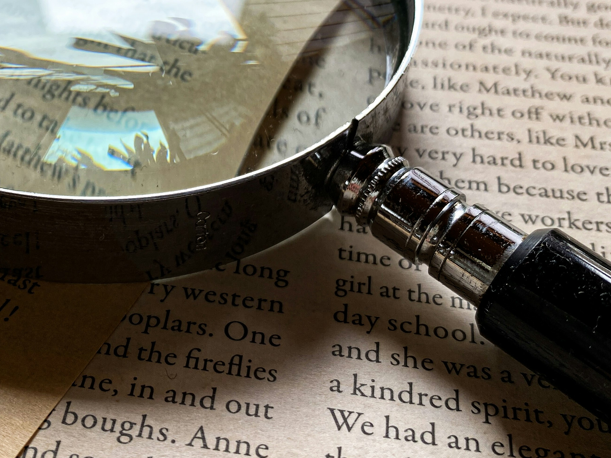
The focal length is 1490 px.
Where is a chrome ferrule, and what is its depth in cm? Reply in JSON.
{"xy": [424, 220], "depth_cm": 19.5}
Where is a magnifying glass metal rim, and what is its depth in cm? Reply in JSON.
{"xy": [101, 215], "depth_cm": 19.2}
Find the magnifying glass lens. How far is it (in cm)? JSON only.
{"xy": [107, 37], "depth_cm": 21.8}
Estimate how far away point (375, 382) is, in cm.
19.7
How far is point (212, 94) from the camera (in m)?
0.21
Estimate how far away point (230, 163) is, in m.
0.20
